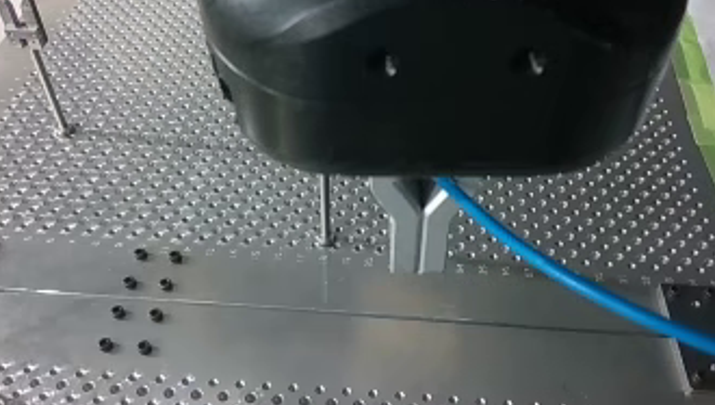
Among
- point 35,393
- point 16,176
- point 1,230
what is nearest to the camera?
point 35,393

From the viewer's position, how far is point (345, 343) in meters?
0.519

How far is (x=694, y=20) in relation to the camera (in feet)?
2.842

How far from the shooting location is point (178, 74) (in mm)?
758

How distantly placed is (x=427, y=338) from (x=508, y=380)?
69 mm

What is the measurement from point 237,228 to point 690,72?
22.17 inches

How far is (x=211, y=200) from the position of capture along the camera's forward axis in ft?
2.045

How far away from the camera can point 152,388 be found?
0.489 m

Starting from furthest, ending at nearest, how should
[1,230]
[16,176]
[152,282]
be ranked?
[16,176] → [1,230] → [152,282]

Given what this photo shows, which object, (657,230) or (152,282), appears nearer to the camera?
(152,282)

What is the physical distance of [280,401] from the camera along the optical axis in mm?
488

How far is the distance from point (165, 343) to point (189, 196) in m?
0.160

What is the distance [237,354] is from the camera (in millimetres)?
511

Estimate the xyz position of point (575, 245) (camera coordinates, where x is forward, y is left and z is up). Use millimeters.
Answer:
(593, -197, -39)

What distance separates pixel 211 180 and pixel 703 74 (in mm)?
582

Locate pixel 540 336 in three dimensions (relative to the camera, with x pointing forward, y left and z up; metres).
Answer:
(0.526, -0.147, -0.108)

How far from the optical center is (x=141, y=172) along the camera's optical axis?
2.124 feet

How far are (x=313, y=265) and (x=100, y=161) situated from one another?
0.818 ft

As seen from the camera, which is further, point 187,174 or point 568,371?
point 187,174

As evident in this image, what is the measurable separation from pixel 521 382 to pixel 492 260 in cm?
11.7

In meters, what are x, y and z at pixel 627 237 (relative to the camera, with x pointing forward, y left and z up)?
(0.602, -0.247, -0.032)

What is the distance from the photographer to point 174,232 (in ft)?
1.950

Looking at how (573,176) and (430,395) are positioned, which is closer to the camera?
(430,395)
